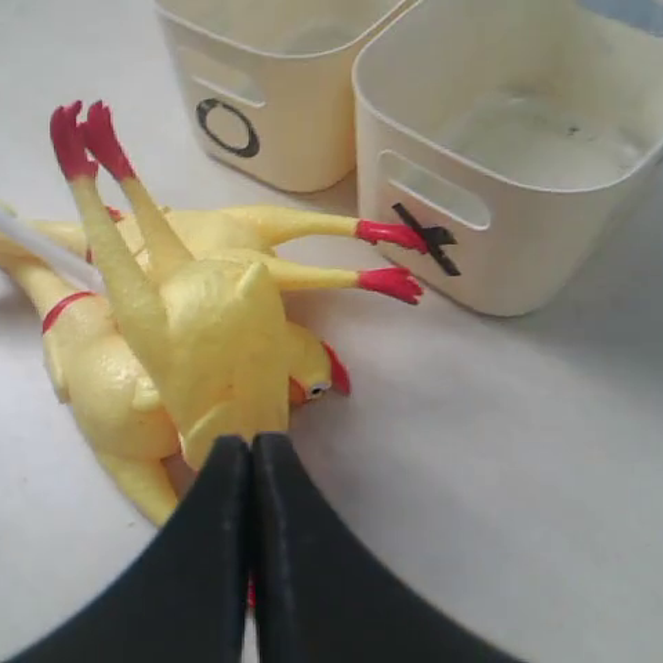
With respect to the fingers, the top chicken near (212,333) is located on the left.
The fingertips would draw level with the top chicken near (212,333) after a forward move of 0.21 m.
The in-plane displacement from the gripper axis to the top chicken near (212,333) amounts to 0.02 m to the left and 0.06 m down.
